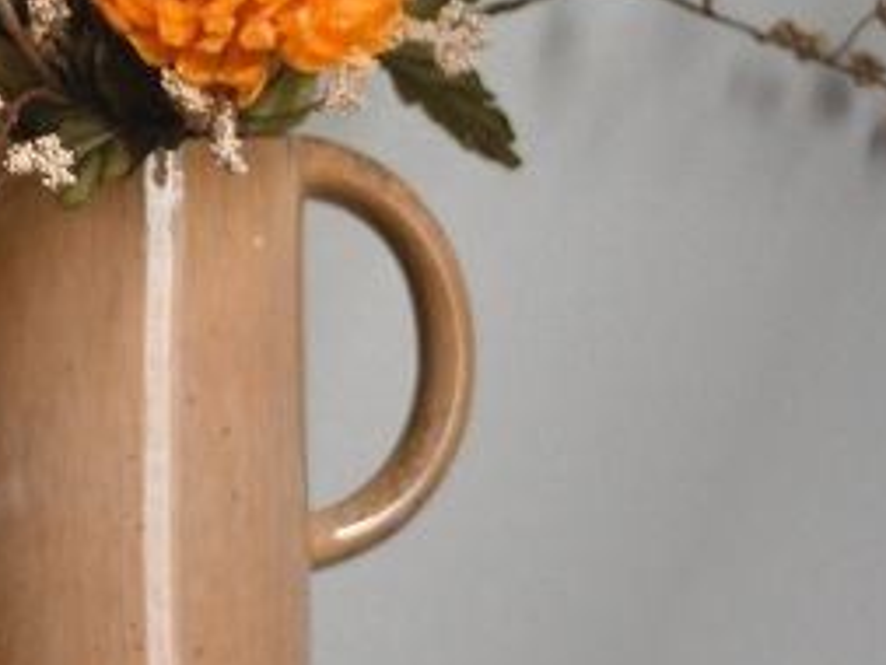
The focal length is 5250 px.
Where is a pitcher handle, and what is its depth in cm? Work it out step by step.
Pixel: (432, 351)
Opposite edges: (393, 173), (397, 530)
Size in the image = √((397 - 393)² + (530 - 173)²) = 357 px
Actual size ≈ 8.6 cm
Distance = focal length × actual size / size in the image = 5250 × 8.6 / 357 = 126.5 cm
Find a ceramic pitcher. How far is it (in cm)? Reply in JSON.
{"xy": [148, 600], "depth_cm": 120.9}
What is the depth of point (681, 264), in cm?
135.5
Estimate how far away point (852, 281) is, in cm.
134.8
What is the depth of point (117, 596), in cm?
120.8
